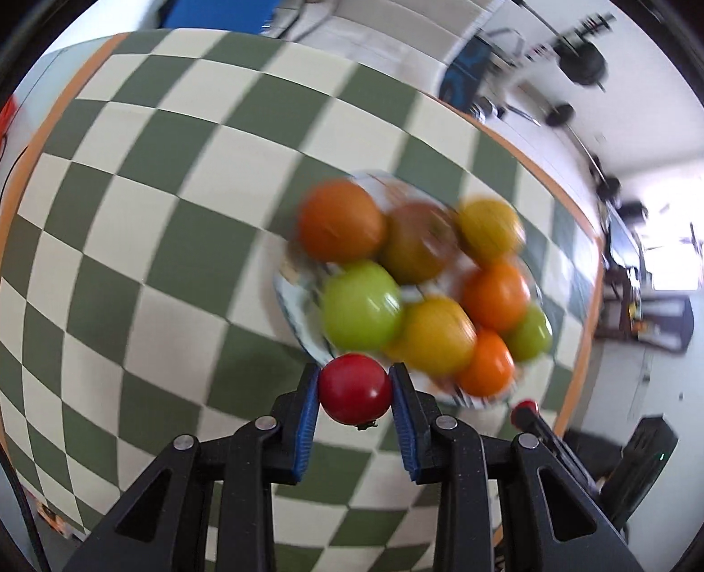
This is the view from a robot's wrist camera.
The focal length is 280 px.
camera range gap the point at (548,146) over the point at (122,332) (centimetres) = 127
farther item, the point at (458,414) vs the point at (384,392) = point at (458,414)
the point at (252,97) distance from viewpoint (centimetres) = 20
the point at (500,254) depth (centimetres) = 19
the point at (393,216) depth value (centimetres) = 18
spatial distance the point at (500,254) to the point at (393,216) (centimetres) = 9
